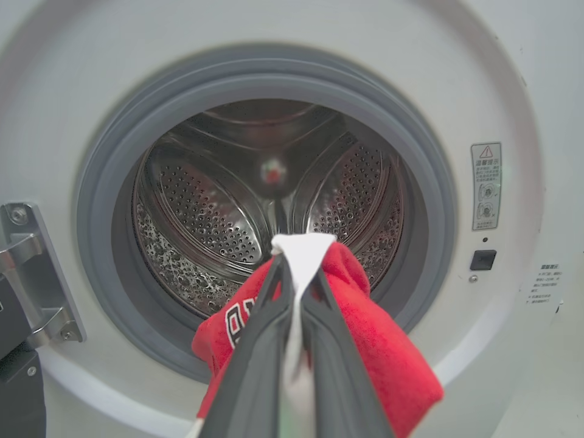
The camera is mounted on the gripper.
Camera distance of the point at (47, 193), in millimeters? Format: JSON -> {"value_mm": 229}
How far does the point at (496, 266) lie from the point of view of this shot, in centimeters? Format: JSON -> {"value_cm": 25.5}
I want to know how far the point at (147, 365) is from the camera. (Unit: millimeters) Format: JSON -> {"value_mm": 284}
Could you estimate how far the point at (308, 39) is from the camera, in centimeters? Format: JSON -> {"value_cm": 19.6}
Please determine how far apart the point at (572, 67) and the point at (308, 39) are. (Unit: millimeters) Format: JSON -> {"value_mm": 184}
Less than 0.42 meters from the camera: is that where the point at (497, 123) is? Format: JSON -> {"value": true}
